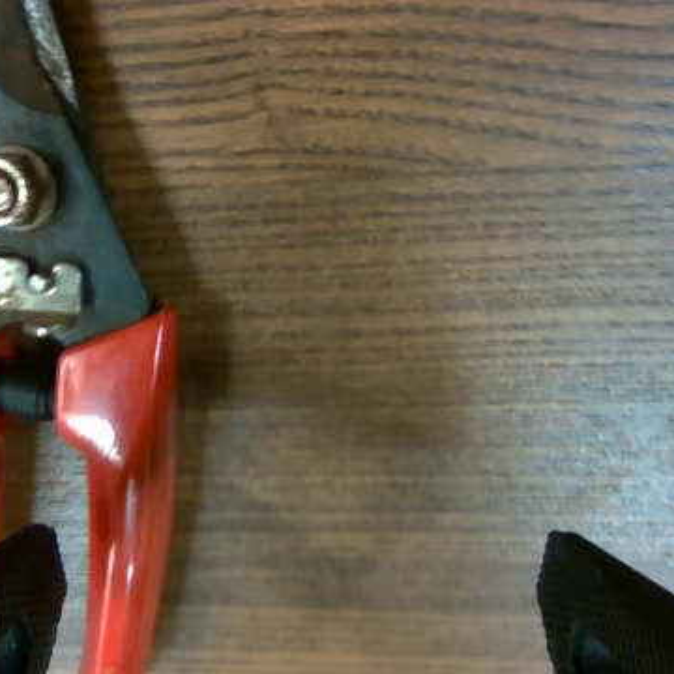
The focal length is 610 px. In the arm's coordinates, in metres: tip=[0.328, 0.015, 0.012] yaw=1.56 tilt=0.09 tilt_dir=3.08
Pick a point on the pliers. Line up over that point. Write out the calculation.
Pliers: pixel (19, 330)
Where the gripper would land: (298, 473)
Error right in the picture ~ -0.046 m
Error up in the picture ~ 0.031 m
Picture right, in the arm's axes = (cos(yaw), sin(yaw)) = (cos(1.56), sin(1.56)) = (0.011, 1.000)
Picture up, in the arm's axes = (-sin(yaw), cos(yaw)) = (-1.000, 0.011)
Move = error right * picture right + error up * picture up = -0.046 * (0.011, 1.000) + 0.031 * (-1.000, 0.011) = (-0.032, -0.046) m
New position = tip + move = (0.328, 0.015) + (-0.032, -0.046) = (0.296, -0.031) m
Length of the move = sqrt((-0.032)**2 + (-0.046)**2) = 0.056 m
Lined up before the move (within 0.02 m)? 0.056 >= 0.02, so no
